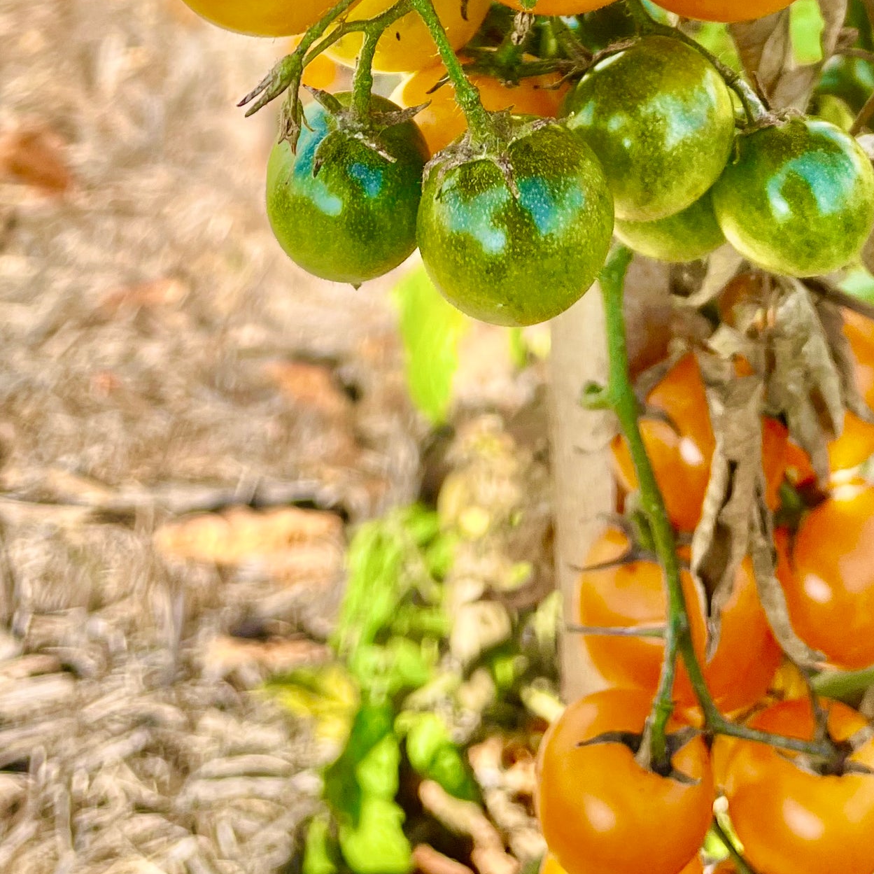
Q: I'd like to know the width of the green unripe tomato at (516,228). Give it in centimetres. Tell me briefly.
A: Just about 2.2 centimeters.
